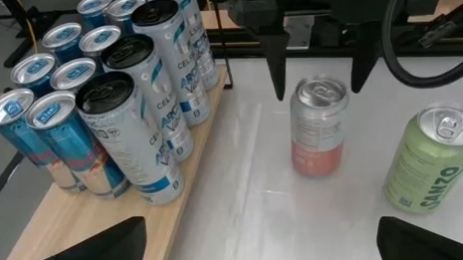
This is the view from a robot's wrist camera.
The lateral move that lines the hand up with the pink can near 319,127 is 0.09 metres to the right.
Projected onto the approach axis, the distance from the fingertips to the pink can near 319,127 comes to 0.25 metres.
